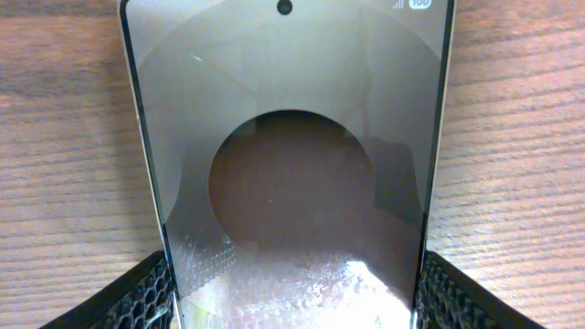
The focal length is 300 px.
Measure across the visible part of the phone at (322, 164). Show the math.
Physical span ≈ 7.5 cm
Endpoints: (147, 164), (434, 164)
Span in the image = 434 - 147 = 287 px
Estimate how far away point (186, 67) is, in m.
0.069
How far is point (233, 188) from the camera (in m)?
0.079
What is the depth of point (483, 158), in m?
0.086
